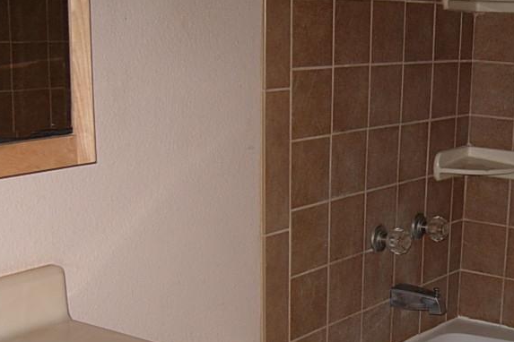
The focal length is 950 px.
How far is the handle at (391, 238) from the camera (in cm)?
245.0
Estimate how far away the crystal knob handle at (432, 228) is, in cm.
260.6
